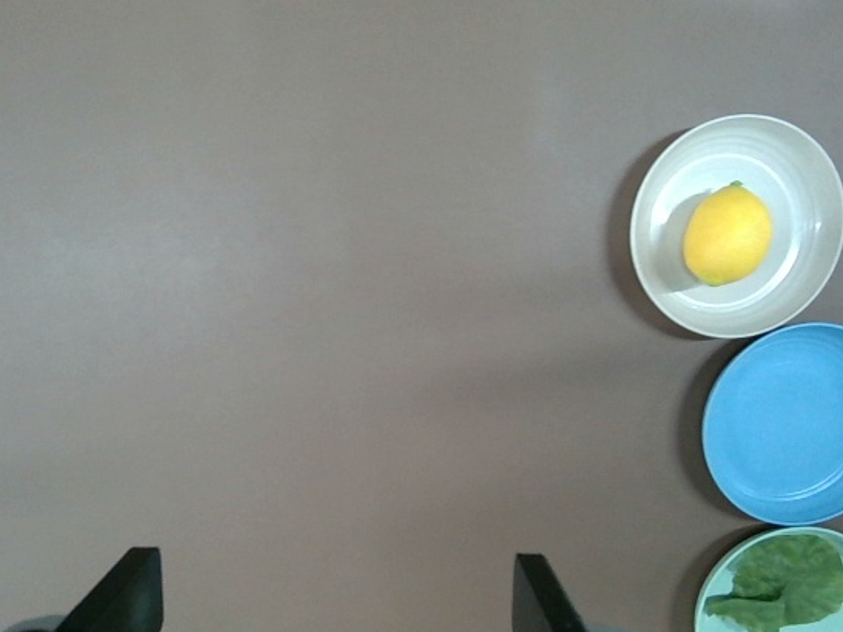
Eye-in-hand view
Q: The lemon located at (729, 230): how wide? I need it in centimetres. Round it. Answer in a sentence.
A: The lemon located at (729, 230) is approximately 7 cm in width.
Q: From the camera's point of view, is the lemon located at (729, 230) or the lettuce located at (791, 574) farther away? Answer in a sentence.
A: Checking the lettuce located at (791, 574) against the lemon located at (729, 230), the farther from the camera turns out to be the lettuce.
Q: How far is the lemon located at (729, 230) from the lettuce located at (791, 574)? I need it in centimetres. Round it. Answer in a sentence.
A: The segment joining the lemon located at (729, 230) and the lettuce located at (791, 574) has a length of 36 cm.
